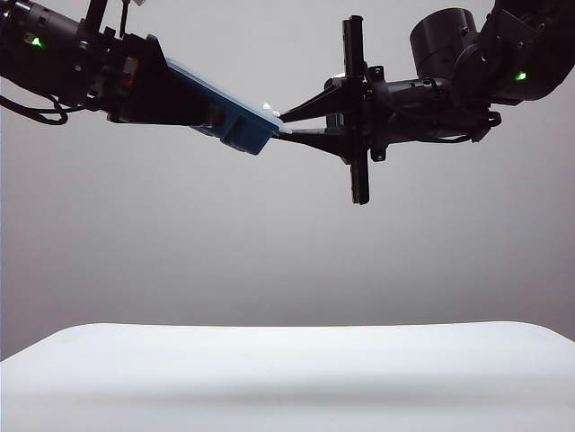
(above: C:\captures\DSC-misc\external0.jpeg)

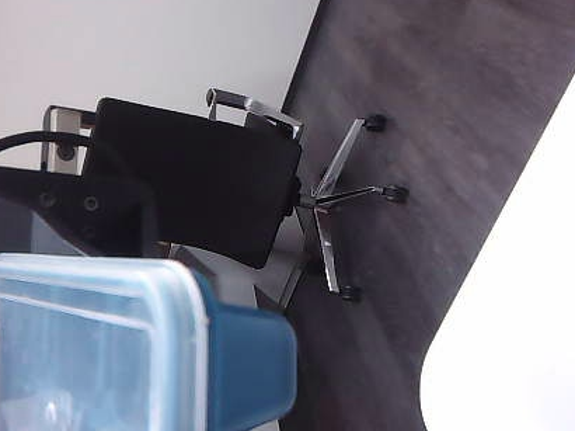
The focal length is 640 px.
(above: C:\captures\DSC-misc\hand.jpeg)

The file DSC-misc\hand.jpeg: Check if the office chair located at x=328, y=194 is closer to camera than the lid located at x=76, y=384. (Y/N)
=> N
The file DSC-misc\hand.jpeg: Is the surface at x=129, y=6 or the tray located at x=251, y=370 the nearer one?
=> the tray located at x=251, y=370
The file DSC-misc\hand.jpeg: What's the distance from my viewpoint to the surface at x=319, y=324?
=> 2.51m
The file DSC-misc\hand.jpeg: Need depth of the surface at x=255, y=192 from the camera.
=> 2.10m
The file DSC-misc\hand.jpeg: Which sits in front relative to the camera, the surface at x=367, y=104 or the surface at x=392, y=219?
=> the surface at x=392, y=219
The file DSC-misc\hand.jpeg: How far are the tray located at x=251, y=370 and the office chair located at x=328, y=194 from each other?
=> 2.35m
